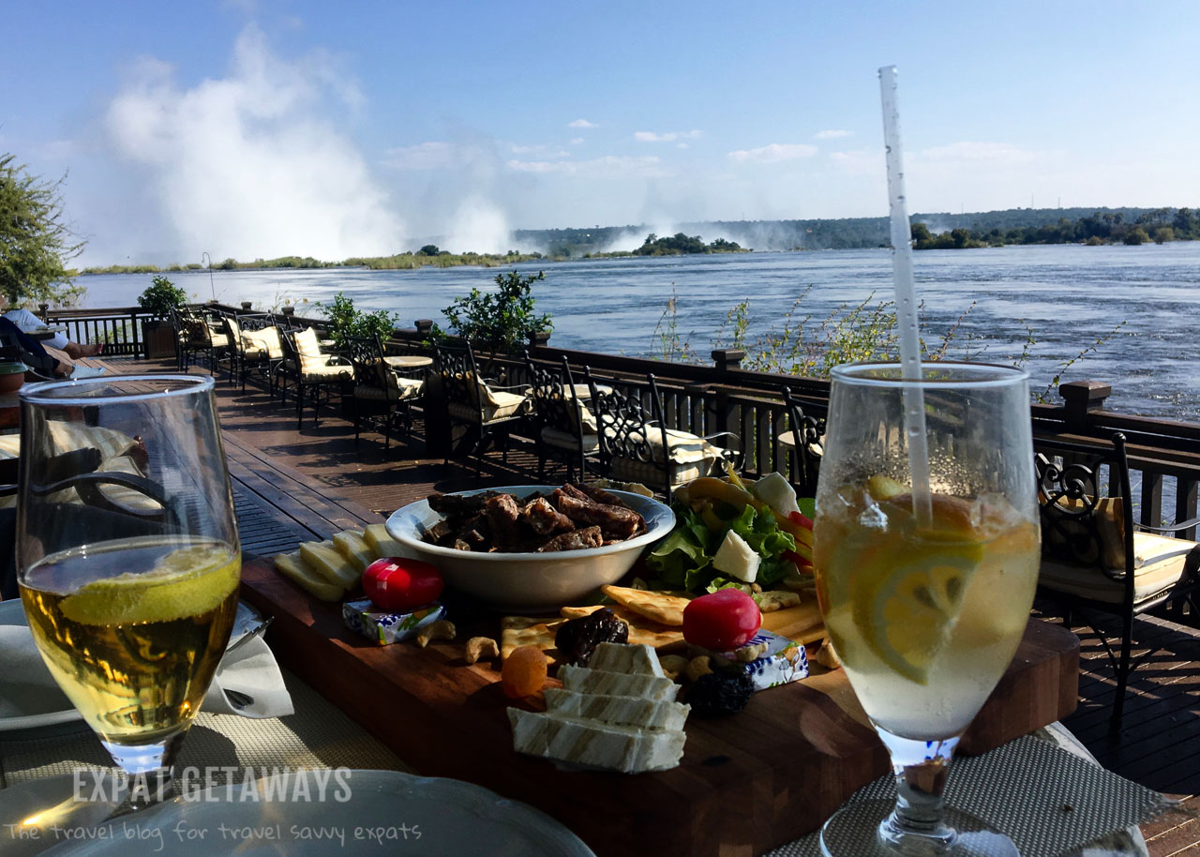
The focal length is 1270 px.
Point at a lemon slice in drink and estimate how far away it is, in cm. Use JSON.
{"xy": [158, 590], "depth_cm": 42.5}
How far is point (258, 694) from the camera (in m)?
0.588
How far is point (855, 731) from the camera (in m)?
0.552
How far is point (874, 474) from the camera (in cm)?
46.2
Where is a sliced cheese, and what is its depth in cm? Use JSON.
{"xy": [595, 742], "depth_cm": 50.0}
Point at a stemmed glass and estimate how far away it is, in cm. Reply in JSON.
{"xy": [128, 558], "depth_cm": 42.0}
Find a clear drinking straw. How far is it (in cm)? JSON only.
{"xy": [905, 304], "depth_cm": 45.1}
